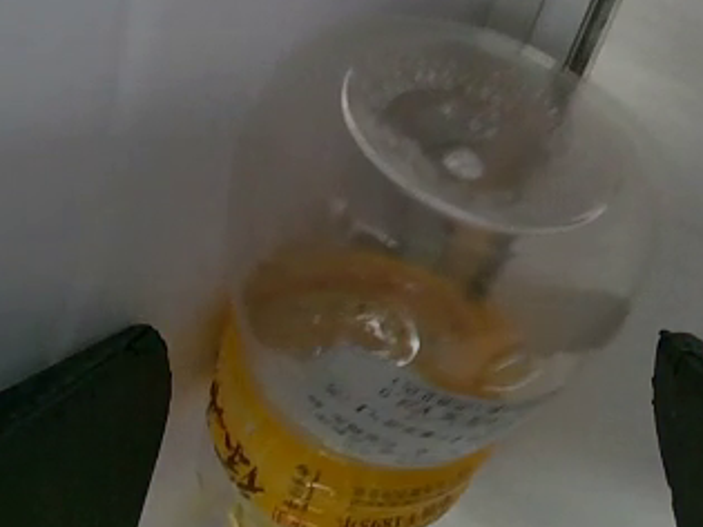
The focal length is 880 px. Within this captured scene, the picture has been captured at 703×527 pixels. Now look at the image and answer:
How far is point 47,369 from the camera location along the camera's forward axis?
127 millimetres

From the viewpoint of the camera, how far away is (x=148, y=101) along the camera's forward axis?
0.387 ft

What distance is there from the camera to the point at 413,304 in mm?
125

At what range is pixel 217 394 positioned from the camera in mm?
166

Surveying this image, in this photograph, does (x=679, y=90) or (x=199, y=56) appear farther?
(x=679, y=90)

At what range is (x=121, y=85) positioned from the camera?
0.369 ft

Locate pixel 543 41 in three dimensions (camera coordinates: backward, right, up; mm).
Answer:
(-158, 35, 41)

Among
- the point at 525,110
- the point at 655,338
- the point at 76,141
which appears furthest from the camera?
the point at 655,338

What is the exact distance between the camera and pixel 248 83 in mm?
134

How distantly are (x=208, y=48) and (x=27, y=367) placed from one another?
2.05 inches

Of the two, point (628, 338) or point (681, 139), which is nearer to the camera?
point (681, 139)

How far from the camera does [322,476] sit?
0.493 ft

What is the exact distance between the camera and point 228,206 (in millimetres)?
148

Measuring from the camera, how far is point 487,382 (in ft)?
0.404

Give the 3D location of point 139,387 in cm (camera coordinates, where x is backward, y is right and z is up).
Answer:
(-14.1, -3.3, -1.9)

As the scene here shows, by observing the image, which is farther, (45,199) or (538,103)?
(538,103)

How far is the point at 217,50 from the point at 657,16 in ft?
0.236

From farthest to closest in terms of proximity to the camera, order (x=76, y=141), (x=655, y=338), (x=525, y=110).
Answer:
(x=655, y=338), (x=525, y=110), (x=76, y=141)

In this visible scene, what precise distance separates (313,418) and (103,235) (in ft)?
0.137

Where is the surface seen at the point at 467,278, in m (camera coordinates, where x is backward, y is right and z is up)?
(-0.127, 0.017, -0.002)

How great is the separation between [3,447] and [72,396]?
18mm

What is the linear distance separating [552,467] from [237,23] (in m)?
0.119

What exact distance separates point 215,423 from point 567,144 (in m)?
0.083
